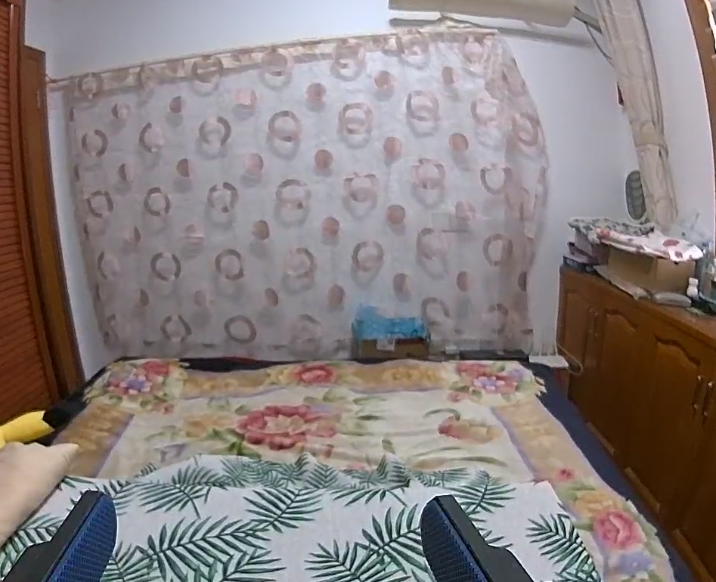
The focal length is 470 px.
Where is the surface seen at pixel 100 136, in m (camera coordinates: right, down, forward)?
(-1.214, -0.821, 1.969)

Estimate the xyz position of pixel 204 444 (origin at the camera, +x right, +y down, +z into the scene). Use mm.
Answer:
(-369, 371, 1043)

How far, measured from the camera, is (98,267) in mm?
2087

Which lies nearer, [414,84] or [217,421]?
[217,421]

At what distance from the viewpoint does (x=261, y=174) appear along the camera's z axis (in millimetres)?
2064

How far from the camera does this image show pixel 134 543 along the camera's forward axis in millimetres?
352

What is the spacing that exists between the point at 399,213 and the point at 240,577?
6.283ft

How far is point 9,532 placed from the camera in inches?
12.74

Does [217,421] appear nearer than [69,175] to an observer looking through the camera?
Yes

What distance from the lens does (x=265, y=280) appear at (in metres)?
2.146

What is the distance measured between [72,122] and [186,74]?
2.097 feet

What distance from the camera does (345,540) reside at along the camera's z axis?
373mm

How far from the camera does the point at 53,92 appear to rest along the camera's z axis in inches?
75.00

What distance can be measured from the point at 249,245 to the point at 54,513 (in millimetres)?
1801

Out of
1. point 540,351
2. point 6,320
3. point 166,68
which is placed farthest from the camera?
point 540,351

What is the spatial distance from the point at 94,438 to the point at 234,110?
5.180ft

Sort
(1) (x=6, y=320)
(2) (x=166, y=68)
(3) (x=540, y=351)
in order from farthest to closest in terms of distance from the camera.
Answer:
(3) (x=540, y=351), (2) (x=166, y=68), (1) (x=6, y=320)

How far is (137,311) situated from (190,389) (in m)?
0.991

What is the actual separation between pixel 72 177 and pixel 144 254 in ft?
1.893

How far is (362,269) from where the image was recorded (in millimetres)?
2157

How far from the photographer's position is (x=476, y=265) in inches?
84.03

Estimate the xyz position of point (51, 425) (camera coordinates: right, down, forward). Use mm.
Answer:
(-629, 263, 784)
